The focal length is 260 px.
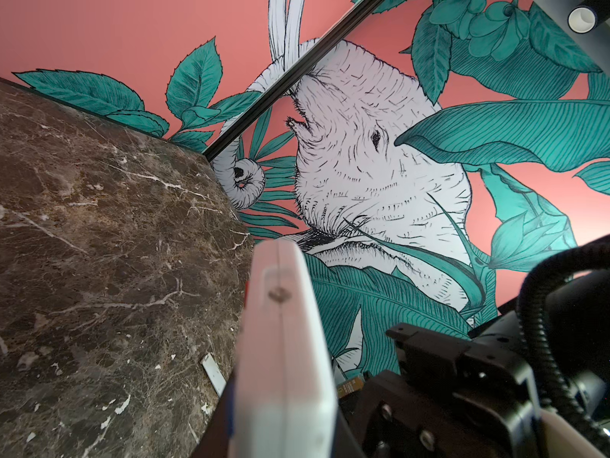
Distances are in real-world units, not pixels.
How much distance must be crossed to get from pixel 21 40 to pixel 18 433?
49.1 cm

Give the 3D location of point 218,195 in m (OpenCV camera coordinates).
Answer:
(-0.271, -0.098, 0.763)

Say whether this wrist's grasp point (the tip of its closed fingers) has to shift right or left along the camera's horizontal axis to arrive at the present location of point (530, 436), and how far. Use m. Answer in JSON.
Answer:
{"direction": "right", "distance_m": 0.098}

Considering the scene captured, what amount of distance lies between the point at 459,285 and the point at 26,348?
0.889m

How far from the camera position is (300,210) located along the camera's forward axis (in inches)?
33.72

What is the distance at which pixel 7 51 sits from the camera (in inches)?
12.93

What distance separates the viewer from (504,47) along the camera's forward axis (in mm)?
717

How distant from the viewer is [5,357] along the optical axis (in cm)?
19.9

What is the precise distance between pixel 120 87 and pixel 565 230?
1093mm

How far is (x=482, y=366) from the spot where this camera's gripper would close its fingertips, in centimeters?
9.2

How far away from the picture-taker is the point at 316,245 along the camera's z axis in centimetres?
85.1

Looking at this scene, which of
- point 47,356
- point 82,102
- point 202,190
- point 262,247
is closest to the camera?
point 262,247

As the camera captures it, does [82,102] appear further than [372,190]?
No

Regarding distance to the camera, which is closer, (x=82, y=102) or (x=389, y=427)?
(x=389, y=427)

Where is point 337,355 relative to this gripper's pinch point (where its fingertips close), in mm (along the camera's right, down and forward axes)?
(110, 332, 765)

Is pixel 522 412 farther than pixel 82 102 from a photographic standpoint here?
No

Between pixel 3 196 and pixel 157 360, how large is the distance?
25.9cm

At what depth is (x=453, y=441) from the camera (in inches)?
4.53

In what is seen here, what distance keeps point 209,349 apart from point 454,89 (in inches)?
33.45

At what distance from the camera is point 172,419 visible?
2.48 inches

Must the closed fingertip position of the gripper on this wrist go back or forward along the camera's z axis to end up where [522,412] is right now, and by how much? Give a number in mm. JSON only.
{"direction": "forward", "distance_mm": 17}

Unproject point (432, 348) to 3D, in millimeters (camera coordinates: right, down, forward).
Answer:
(62, 55, 139)

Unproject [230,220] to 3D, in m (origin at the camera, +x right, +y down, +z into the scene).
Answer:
(-0.226, -0.026, 0.745)

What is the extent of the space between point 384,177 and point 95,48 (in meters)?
0.738

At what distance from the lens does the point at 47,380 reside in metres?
0.218

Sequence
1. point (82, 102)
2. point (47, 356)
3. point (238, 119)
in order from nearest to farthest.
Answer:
point (47, 356), point (82, 102), point (238, 119)

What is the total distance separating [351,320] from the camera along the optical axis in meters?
0.844
